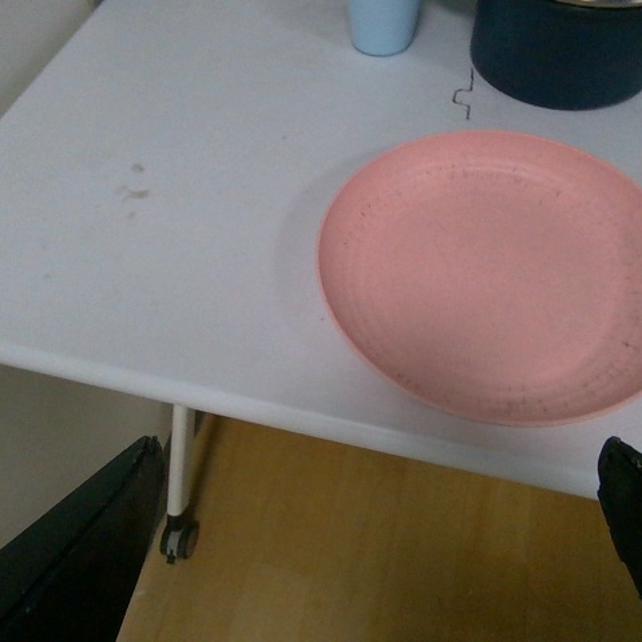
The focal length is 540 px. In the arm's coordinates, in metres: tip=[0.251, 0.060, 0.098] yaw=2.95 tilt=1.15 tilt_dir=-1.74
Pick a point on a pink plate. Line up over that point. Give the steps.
Pink plate: at (506, 272)
Where the gripper would land: (350, 600)
Error right in the picture ≈ 0.107 m
Error up in the picture ≈ 0.196 m
Picture right, in the arm's axes = (cos(yaw), sin(yaw)) = (cos(2.95), sin(2.95)) = (-0.982, 0.190)
Picture up, in the arm's axes = (-sin(yaw), cos(yaw)) = (-0.190, -0.982)
Move = error right × picture right + error up × picture up = 0.107 × (-0.982, 0.190) + 0.196 × (-0.190, -0.982) = (-0.142, -0.172) m
Target = tip + move = (0.251, 0.060) + (-0.142, -0.172) = (0.109, -0.112) m
Length of the move = √((-0.142)² + (-0.172)²) = 0.223 m
Lined up to begin with (within 0.02 m)? 0.223 ≥ 0.02, so no
